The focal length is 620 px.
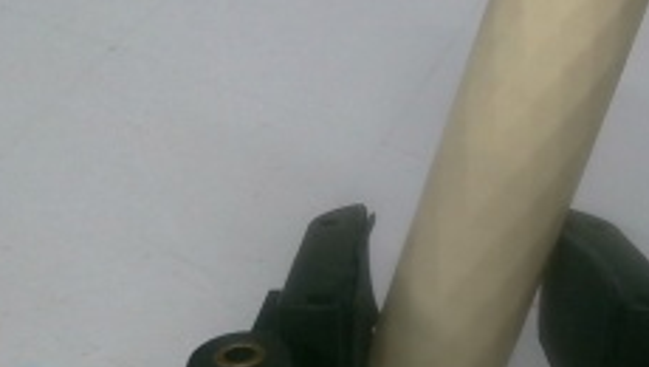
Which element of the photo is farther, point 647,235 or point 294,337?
point 647,235

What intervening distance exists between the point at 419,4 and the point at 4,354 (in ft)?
0.616

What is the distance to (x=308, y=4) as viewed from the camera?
10.19 inches

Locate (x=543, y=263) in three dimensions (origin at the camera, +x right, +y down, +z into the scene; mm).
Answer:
(33, 12, 88)

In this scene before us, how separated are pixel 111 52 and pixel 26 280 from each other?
0.101m

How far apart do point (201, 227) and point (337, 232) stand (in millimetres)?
111

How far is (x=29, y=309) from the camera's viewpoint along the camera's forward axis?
19.0 cm

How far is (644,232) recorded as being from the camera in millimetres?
172

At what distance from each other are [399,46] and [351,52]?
1.8 centimetres

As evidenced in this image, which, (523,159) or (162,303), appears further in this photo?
(162,303)

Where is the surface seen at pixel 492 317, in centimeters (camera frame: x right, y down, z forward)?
(2.4, 1.9, 8.6)

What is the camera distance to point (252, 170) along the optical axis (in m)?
0.210

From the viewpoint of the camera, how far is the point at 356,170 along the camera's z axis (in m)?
0.203

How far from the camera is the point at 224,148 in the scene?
218mm

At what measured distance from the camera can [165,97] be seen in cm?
23.8

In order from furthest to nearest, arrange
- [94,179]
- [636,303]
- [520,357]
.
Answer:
[94,179] > [520,357] > [636,303]

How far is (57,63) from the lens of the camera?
258 millimetres

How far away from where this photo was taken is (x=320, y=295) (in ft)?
0.256

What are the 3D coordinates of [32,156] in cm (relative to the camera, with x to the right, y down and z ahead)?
(-10.0, -0.8, 22.9)

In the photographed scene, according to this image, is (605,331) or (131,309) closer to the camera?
(605,331)

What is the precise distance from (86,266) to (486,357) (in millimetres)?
146

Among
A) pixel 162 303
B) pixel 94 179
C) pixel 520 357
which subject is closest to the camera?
pixel 520 357

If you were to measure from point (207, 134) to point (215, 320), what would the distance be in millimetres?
73
